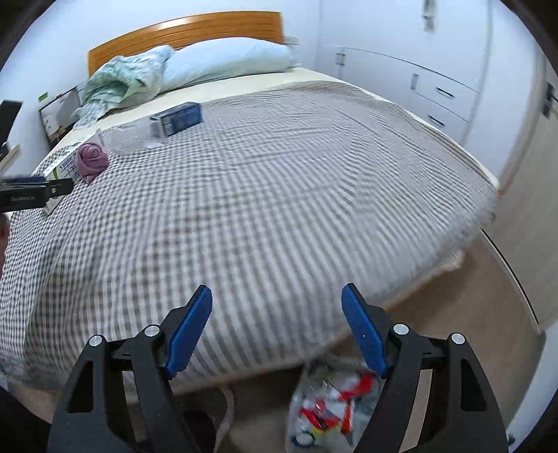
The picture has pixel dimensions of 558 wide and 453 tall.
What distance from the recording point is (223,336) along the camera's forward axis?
0.569 feet

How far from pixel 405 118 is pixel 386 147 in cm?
33.2

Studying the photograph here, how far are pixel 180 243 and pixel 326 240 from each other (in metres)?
0.161

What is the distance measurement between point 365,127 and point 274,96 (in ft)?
1.181

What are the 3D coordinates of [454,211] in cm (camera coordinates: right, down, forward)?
(30.8, -3.5, 27.7)

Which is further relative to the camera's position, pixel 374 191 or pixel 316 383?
pixel 316 383

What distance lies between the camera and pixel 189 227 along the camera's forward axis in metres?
0.236

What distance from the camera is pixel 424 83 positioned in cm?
83.7

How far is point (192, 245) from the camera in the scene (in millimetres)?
219

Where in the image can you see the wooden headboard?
(188,27)

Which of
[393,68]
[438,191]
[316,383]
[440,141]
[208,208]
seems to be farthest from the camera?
[393,68]

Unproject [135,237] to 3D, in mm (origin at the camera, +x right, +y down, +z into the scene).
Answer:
(-172, 7, 221)

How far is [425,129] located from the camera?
0.525 m

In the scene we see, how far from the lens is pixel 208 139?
1.372ft

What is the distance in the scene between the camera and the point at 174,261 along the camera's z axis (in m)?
0.204

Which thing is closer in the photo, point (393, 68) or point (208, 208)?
point (208, 208)

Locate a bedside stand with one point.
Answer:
[56,108]

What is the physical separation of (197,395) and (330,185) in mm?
569

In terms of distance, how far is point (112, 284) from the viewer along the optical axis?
0.177 meters
